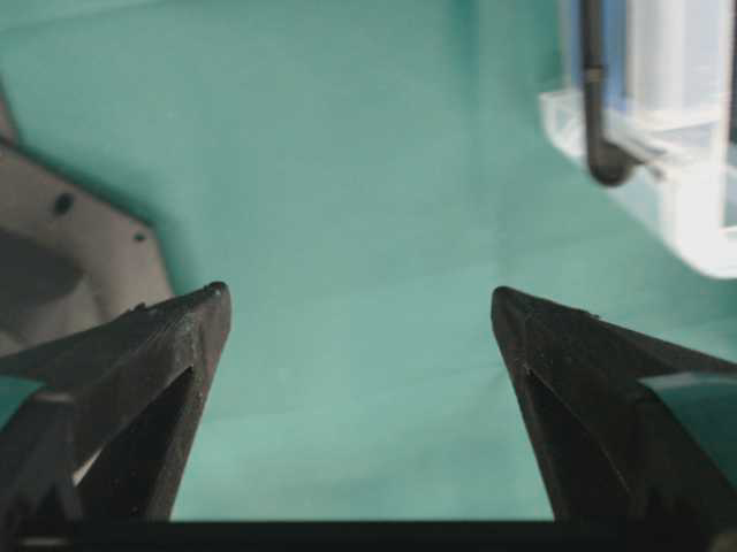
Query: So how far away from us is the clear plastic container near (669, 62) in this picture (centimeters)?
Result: 22.6
